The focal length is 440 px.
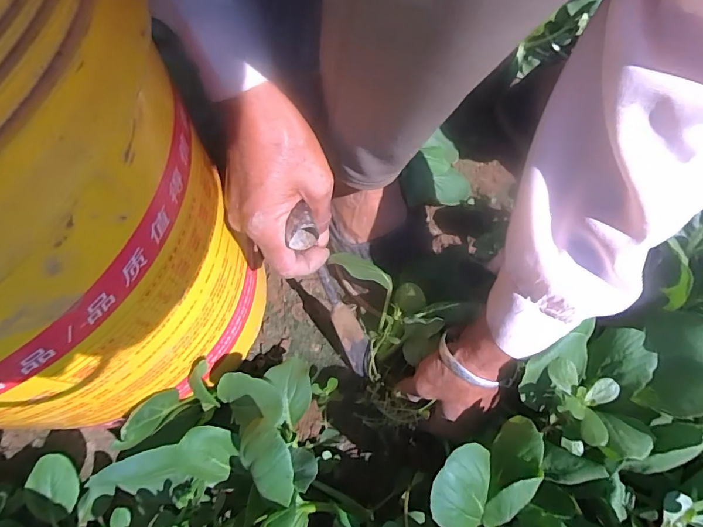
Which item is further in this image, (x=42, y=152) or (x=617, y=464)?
(x=617, y=464)

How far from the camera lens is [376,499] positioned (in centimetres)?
39.2

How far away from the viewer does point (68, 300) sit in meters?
0.195

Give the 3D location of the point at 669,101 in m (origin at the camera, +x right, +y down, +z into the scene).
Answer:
(0.138, -0.071, 0.190)

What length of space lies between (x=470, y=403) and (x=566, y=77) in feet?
0.761

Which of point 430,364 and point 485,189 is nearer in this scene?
point 430,364

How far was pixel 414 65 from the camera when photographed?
18.8 cm

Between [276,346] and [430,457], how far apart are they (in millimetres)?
182

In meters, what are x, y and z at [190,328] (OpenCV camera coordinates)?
(-0.113, 0.046, 0.305)

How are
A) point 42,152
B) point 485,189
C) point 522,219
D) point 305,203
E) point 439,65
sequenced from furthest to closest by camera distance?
point 485,189
point 305,203
point 522,219
point 439,65
point 42,152

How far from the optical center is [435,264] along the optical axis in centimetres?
42.5

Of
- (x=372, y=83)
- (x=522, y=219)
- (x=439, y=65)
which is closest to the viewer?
(x=439, y=65)

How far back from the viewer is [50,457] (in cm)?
35.2

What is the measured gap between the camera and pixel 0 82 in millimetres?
133

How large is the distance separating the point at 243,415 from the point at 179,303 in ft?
0.366

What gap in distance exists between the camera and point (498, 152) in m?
0.540

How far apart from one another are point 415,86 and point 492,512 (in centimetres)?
25.9

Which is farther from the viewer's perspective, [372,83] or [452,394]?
[452,394]

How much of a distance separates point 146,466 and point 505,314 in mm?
274

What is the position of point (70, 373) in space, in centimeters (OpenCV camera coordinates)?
(-15.0, 5.9, 23.3)

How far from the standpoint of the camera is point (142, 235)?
0.720 ft

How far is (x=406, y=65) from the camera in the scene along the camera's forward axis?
191mm

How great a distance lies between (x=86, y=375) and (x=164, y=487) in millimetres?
160
